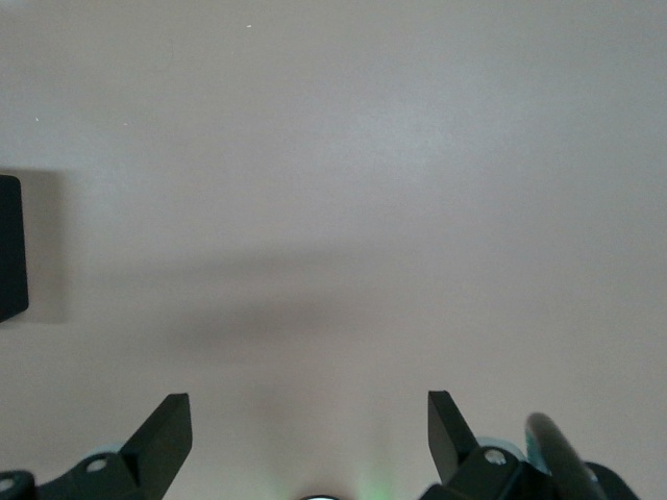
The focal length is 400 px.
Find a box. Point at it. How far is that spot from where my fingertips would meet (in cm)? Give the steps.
Where the fingertips would meet: pixel (309, 398), depth: about 16.4 cm
Box: pixel (9, 245), depth: about 61.9 cm
Forward = object depth - fingertip depth = 61.9 - 16.4 = 45.5 cm
Right of the fingertips: about -49.5 cm
Down from the fingertips: about -7.0 cm
Total distance = sqrt(forward^2 + right^2 + down^2) = sqrt(45.5^2 + (-49.5)^2 + (-7.0)^2) = 67.6 cm
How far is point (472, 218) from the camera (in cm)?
62.6
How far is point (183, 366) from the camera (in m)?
0.690
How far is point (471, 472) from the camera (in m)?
0.104
